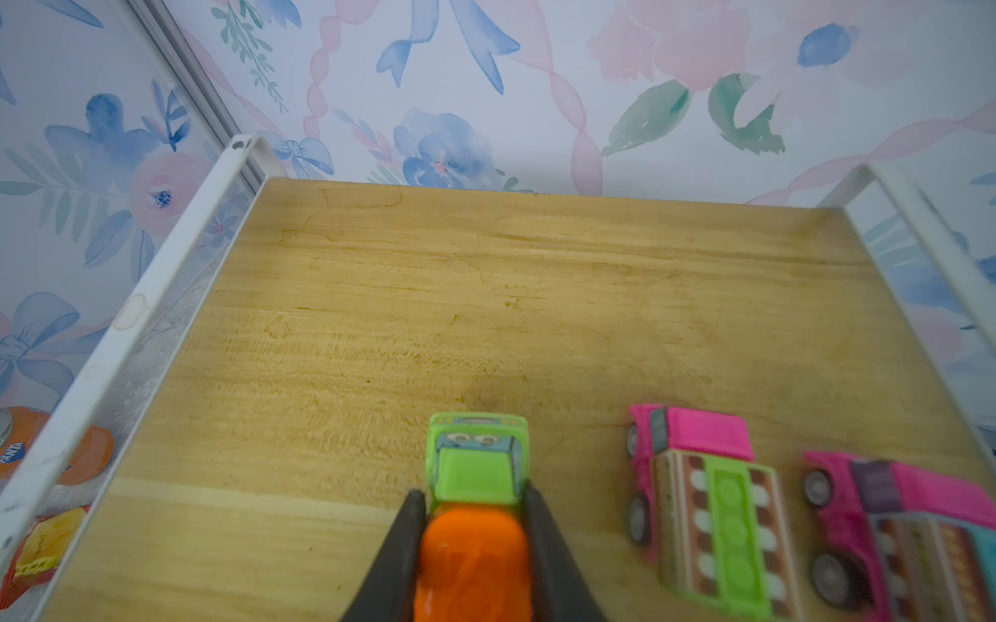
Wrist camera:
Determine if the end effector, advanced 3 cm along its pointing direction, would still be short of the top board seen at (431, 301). Yes
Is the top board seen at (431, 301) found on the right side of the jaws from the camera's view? No
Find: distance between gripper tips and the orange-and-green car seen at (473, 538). Around 21 mm
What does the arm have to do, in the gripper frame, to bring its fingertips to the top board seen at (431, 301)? 15 mm to the left, 25 mm up, 72 mm forward
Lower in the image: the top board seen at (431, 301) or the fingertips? The fingertips
